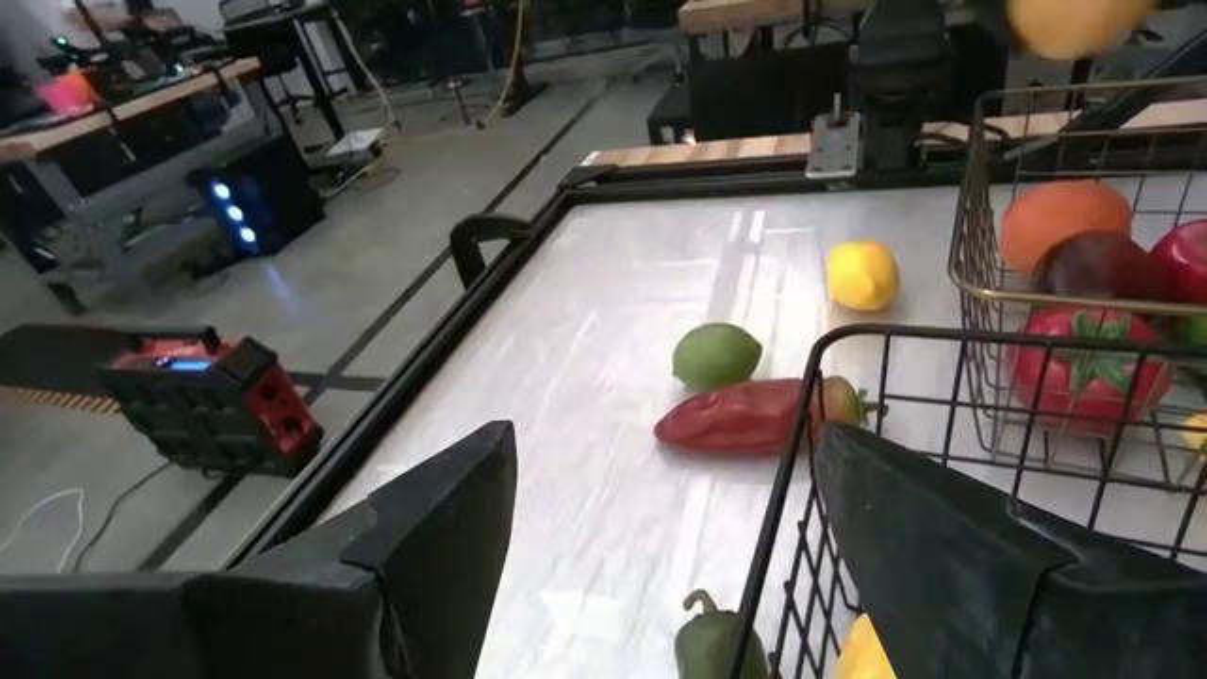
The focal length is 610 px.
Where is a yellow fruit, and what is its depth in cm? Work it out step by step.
Location: (862, 278)
Opposite edges: (862, 240), (862, 312)
Apparent span = 312 - 240 = 72 px
True span ~ 5.6 cm
Distance from the camera = focal length * true span / apparent span = 610 * 5.6 / 72 = 47.4 cm
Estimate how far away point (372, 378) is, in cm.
201.3
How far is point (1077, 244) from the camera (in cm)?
35.6
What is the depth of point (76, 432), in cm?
212.2
